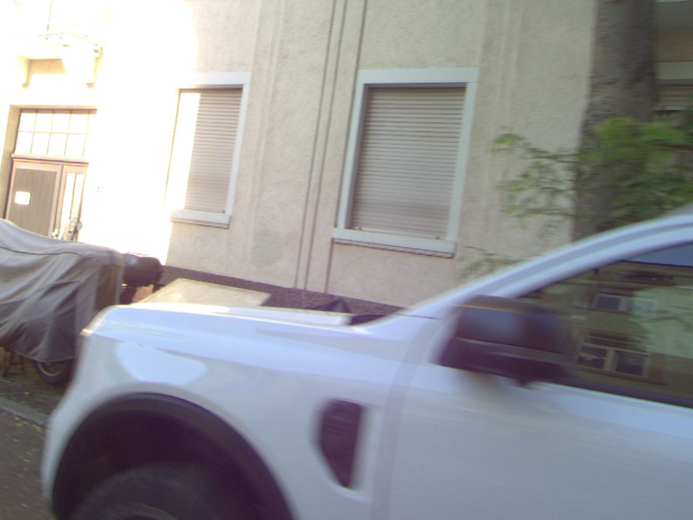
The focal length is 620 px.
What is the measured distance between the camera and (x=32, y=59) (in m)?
10.4

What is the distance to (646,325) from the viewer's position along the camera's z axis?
5.38ft

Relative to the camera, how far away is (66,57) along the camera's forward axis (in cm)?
940

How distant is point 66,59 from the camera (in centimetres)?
940

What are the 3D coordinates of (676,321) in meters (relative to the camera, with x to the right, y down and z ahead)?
(0.78, 0.14, 1.64)

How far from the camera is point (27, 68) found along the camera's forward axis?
10.5 m

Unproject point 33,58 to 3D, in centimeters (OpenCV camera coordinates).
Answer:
(-561, -348, 1025)

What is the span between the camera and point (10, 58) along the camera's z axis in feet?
33.3

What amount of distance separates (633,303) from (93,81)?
10.1 m

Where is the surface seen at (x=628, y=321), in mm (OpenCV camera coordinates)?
(711, 150, 1745)

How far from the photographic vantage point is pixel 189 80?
913cm

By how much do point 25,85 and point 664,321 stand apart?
1153 centimetres

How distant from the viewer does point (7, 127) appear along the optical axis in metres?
10.7

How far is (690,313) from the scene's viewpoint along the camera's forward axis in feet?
5.47
